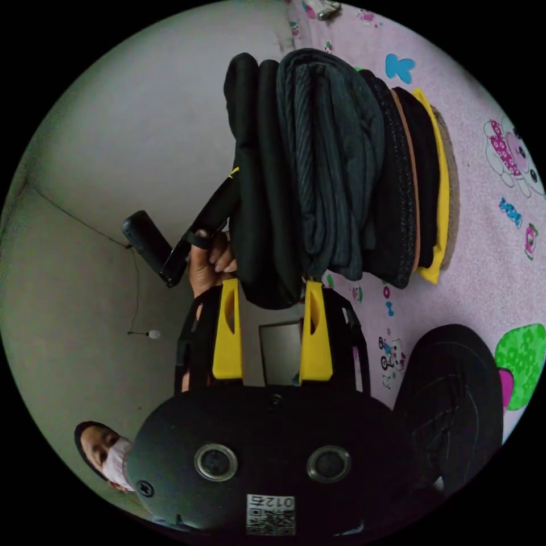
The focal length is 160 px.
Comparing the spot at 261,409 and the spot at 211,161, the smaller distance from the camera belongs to the spot at 261,409.
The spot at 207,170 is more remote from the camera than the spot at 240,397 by nine hundred ninety-nine millimetres.
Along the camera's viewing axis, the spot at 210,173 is one thousand seventy-eight millimetres out.
